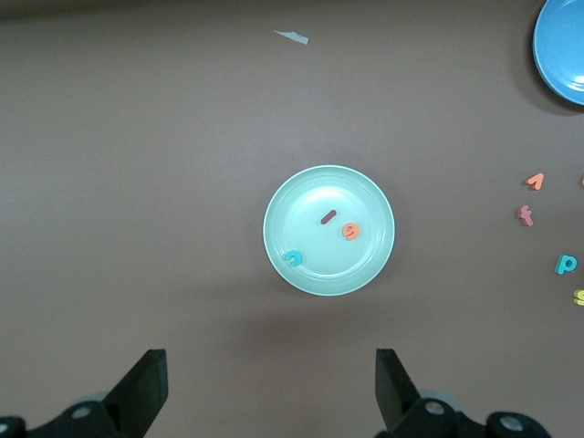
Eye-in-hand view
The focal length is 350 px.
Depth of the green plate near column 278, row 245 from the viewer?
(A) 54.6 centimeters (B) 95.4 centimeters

A

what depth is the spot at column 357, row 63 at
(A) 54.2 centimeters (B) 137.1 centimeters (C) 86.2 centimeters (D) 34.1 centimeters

A

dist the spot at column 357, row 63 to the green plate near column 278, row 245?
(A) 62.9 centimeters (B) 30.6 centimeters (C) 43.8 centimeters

B

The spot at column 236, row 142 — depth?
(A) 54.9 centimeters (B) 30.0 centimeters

A

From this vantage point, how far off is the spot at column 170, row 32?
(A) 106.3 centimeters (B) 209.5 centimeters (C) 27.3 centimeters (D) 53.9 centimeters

D

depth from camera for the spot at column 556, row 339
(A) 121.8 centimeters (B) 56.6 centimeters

B

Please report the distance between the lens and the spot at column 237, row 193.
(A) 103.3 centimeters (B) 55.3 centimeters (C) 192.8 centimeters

B

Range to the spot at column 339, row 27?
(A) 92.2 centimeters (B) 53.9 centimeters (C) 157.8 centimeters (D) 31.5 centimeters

B

